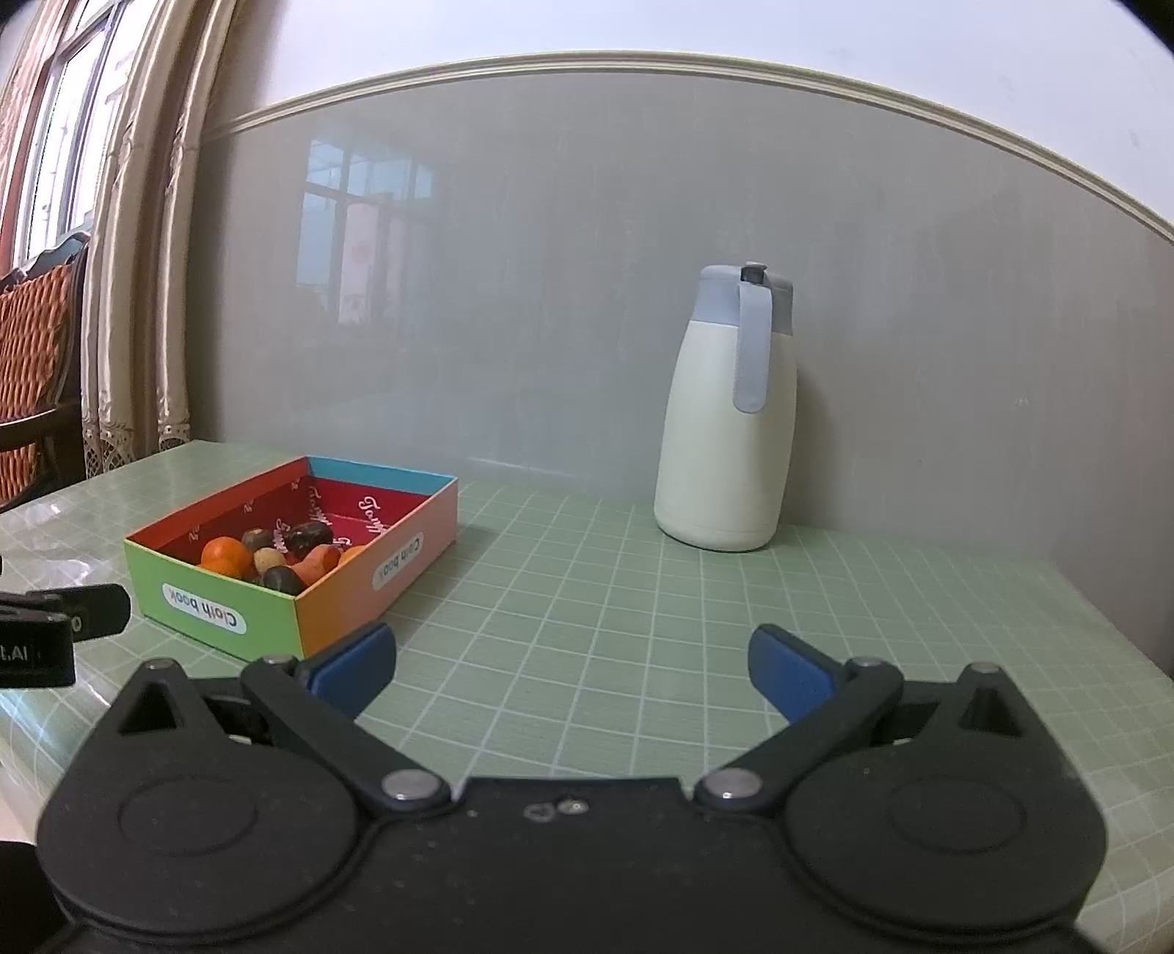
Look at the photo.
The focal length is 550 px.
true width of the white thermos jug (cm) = 12.1
